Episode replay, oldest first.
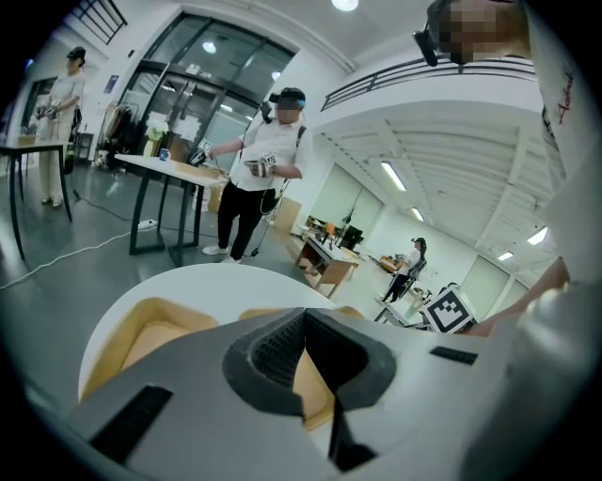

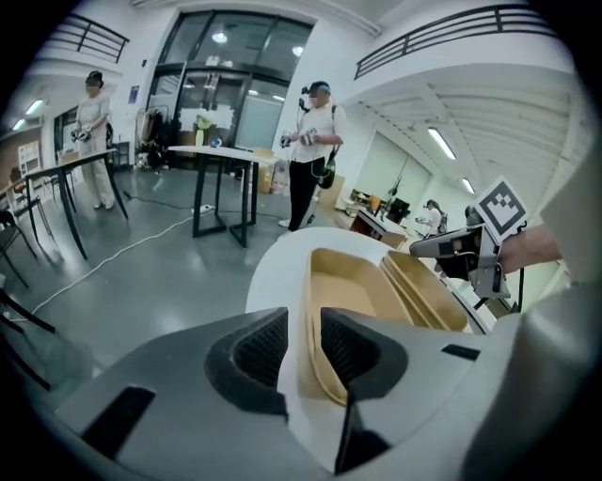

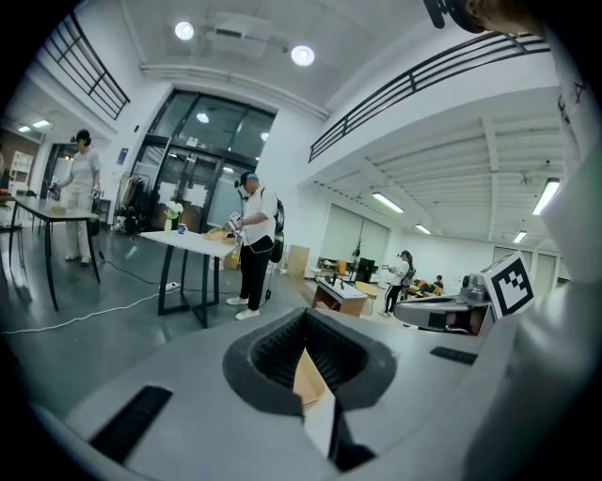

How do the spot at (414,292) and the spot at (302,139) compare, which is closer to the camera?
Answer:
Looking at the spot at (414,292) and the spot at (302,139), the camera sits closer to the spot at (302,139).
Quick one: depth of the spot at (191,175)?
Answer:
Along the camera's viewing axis, the spot at (191,175) is 2.87 m out.
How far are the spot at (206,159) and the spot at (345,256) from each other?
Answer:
Measured in 3D, the distance from the spot at (206,159) to the spot at (345,256) is 5.11 m.
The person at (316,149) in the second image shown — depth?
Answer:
Looking through the camera, the person at (316,149) in the second image shown is about 1.08 m away.
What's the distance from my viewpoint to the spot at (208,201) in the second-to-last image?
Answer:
The spot at (208,201) in the second-to-last image has a depth from the camera of 1.74 m.
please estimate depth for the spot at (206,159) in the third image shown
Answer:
Measured from the camera, the spot at (206,159) in the third image shown is 2.97 m away.
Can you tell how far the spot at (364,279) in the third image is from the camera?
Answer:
Relative to the camera, the spot at (364,279) in the third image sits at a depth of 4.89 m.
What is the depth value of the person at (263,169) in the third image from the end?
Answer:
The person at (263,169) in the third image from the end lies at roughly 0.84 m from the camera.
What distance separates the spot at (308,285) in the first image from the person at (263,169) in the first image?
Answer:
The estimated distance from the person at (263,169) in the first image to the spot at (308,285) in the first image is 1.36 m.
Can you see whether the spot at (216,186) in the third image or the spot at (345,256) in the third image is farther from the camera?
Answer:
Of the spot at (216,186) in the third image and the spot at (345,256) in the third image, the more distant from the viewpoint is the spot at (345,256) in the third image.
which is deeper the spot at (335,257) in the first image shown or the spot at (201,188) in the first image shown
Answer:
Between the spot at (335,257) in the first image shown and the spot at (201,188) in the first image shown, the object deeper in the scene is the spot at (335,257) in the first image shown.
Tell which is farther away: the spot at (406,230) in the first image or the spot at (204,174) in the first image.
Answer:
When the spot at (406,230) in the first image and the spot at (204,174) in the first image are compared by camera distance, the farther is the spot at (406,230) in the first image.
